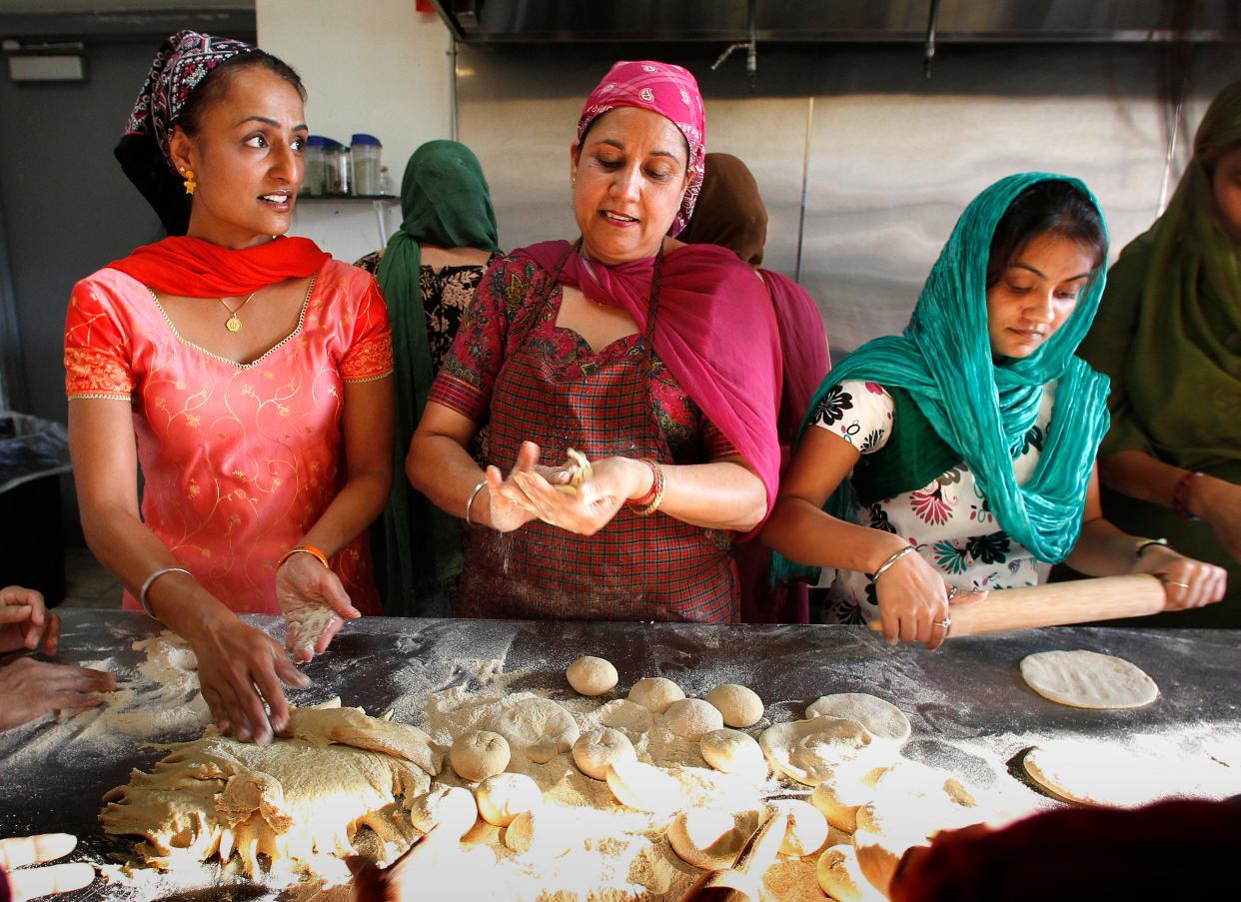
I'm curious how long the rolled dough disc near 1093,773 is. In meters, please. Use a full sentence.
The longest measurement of the rolled dough disc near 1093,773 is around 0.17 m.

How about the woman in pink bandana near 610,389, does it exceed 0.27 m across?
Yep.

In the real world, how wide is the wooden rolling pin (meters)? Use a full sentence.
Measured across, the wooden rolling pin comes to 0.06 m.

